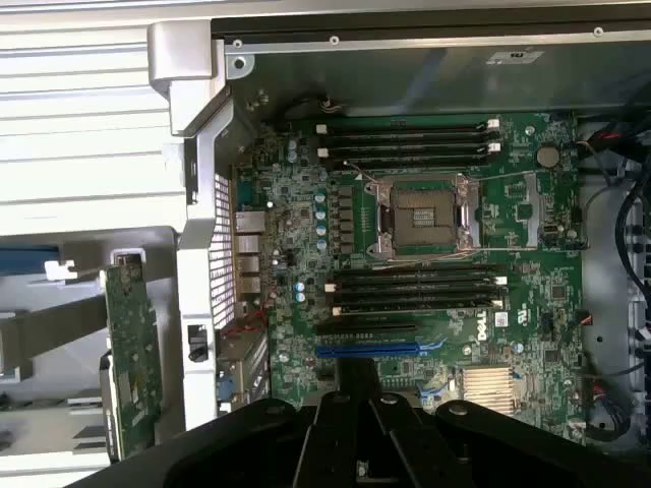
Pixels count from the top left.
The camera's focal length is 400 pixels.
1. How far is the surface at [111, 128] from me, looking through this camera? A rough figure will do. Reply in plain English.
Estimated at 377 mm.
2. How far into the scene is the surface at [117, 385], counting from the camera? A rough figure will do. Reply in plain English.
It's roughly 297 mm from the lens.
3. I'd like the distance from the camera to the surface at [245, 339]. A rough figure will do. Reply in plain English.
The camera is 298 mm from the surface at [245, 339].
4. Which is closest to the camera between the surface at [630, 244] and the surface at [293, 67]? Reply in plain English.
The surface at [293, 67], I think.
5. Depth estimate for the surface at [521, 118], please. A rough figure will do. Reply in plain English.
Around 352 mm.
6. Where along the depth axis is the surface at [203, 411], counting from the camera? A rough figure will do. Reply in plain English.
It's 206 mm away.
